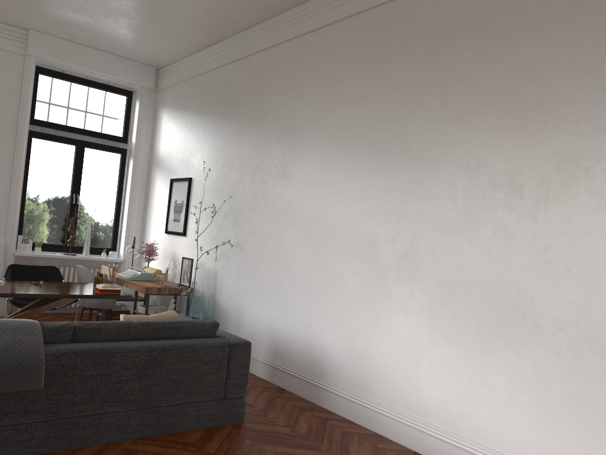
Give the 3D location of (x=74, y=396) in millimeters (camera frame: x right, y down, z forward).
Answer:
(-1466, 1012, 3372)

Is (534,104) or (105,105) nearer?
(534,104)

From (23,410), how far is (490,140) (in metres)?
3.53

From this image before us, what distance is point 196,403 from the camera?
12.9ft

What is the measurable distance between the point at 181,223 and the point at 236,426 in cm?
389

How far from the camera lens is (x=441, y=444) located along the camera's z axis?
3.80m

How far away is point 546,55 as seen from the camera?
3.45 meters

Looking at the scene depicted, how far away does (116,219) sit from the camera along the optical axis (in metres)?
8.50

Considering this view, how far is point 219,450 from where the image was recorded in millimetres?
3594

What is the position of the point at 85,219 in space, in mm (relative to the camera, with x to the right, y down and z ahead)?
(-3411, -305, 8230)

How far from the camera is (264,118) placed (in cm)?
598

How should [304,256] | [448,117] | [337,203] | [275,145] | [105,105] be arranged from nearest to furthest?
[448,117] → [337,203] → [304,256] → [275,145] → [105,105]

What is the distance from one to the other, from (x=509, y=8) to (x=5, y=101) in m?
6.56

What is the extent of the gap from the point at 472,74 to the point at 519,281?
1.56 metres

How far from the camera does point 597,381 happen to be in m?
3.04

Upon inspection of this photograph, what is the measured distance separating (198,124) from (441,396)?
502 cm

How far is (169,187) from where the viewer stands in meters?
7.75

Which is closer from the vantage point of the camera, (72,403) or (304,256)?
(72,403)

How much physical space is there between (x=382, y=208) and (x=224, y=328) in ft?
9.06

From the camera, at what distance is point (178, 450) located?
3.52m

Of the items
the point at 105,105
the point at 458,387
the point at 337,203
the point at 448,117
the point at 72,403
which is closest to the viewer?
the point at 72,403

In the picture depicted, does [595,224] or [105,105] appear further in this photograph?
[105,105]

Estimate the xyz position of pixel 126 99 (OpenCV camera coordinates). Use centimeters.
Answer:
(-286, -226, 851)
